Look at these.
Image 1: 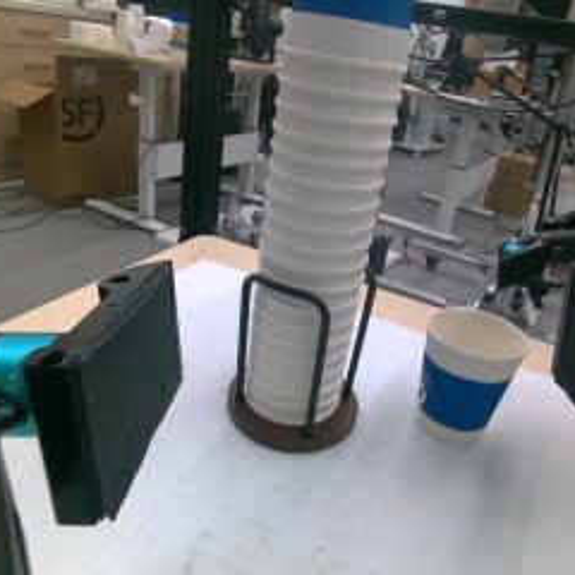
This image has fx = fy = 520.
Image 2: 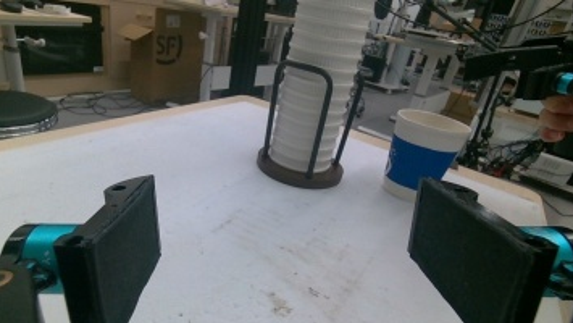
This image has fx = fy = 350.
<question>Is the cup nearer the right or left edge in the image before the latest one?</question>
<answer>Right</answer>
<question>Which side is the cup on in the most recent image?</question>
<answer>Right</answer>
